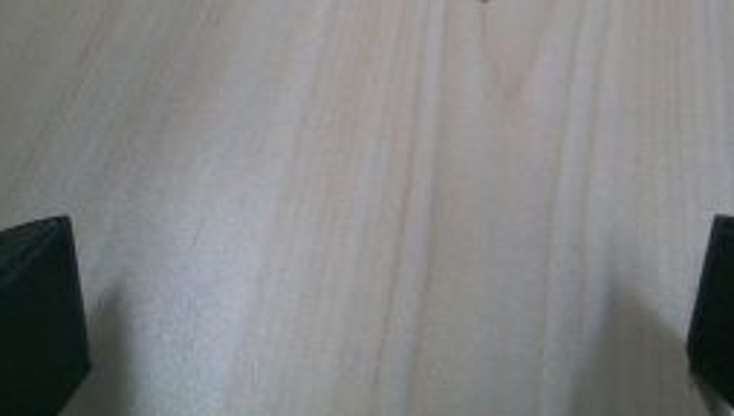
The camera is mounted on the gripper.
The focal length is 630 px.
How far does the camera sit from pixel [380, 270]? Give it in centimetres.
10.4 cm.
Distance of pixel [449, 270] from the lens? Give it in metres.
0.105 m.
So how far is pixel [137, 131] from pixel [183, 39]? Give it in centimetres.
2.3 cm.
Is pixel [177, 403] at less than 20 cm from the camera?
Yes.
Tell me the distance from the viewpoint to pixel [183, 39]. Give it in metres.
0.122 m.
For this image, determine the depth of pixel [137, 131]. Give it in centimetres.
11.2 cm.
